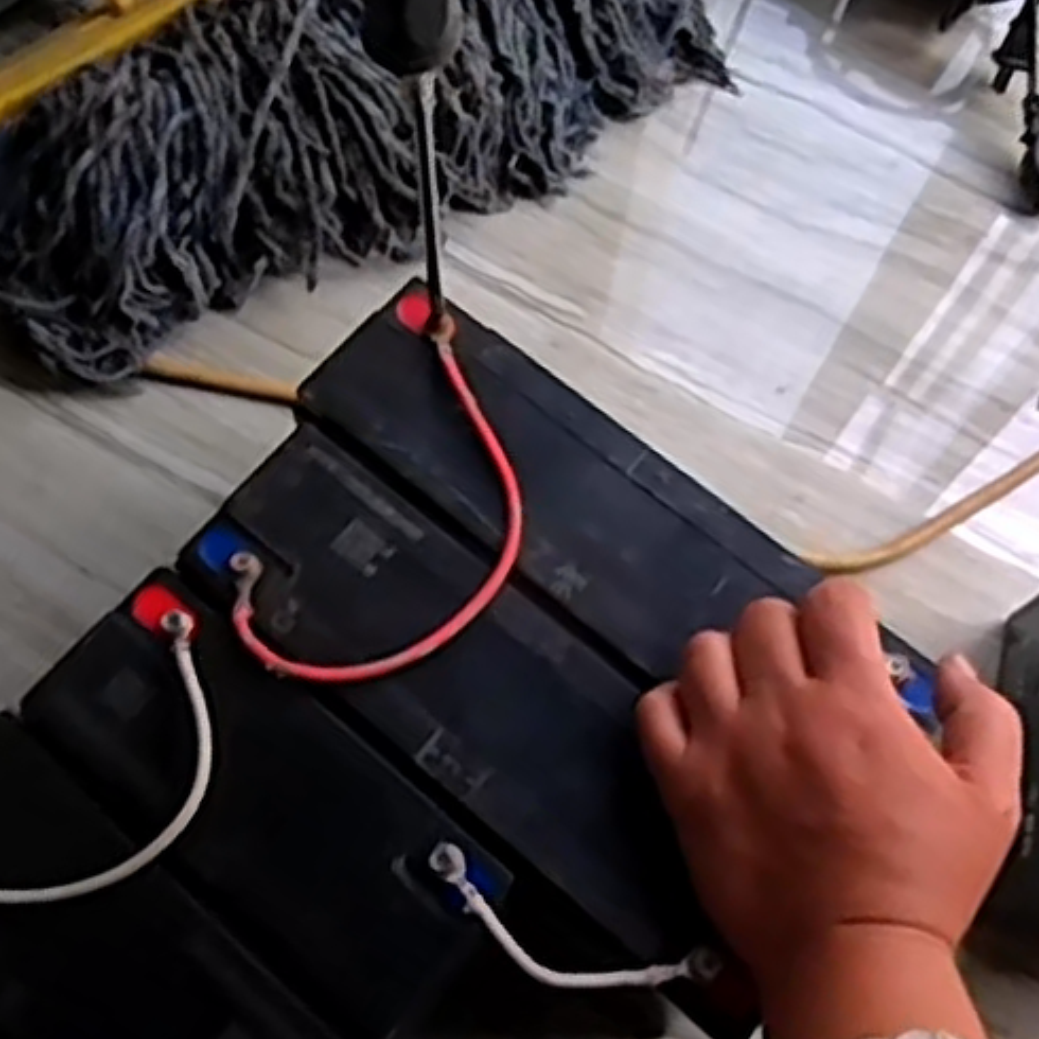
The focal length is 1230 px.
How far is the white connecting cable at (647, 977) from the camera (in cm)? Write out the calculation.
Endpoints: (428, 859), (709, 978)
Physical size ≈ 10.2 cm
Size in pixels = √((709 − 428)² + (978 − 859)²) = 305 px
Distance = focal length × physical size / size in pixels = 1230 × 10.2 / 305 = 41.1 cm
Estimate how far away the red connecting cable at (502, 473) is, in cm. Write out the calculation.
Endpoints: (453, 321), (240, 647)
Physical size ≈ 14.7 cm
Size in pixels = √((453 − 240)² + (647 − 321)²) = 389 px
Distance = focal length × physical size / size in pixels = 1230 × 14.7 / 389 = 46.5 cm
